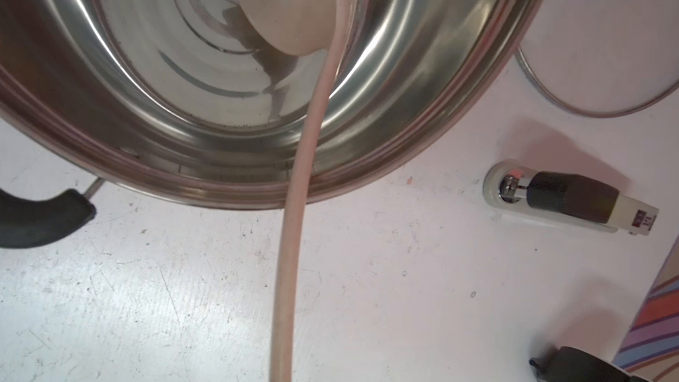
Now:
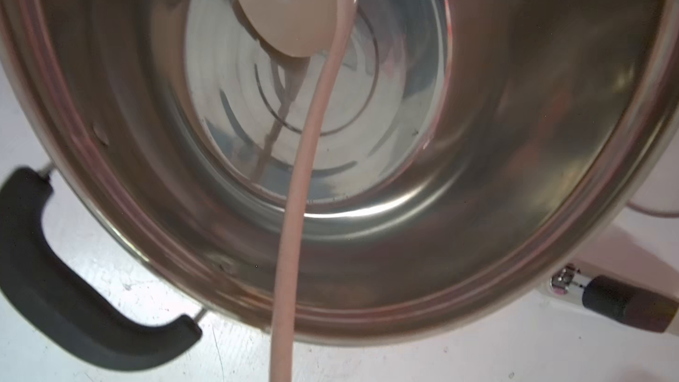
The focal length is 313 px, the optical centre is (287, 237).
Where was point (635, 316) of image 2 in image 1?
[575, 205]
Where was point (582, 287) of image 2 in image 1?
[525, 188]
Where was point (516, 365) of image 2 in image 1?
[477, 283]
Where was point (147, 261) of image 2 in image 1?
[18, 121]
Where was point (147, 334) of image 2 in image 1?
[24, 204]
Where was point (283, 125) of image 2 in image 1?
[207, 44]
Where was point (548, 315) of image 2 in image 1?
[502, 228]
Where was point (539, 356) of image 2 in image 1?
[498, 271]
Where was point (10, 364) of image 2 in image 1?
out of view
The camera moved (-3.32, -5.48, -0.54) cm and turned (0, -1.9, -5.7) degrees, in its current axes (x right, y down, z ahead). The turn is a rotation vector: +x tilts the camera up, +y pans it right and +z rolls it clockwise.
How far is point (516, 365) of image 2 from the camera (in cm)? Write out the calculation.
In image 1: (477, 283)
Lens distortion: small, but non-square pixels can throw off triangulation
Depth ≈ 30.0 cm
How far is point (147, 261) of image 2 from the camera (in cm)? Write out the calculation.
In image 1: (18, 121)
Lens distortion: small, but non-square pixels can throw off triangulation
Depth ≈ 11.7 cm
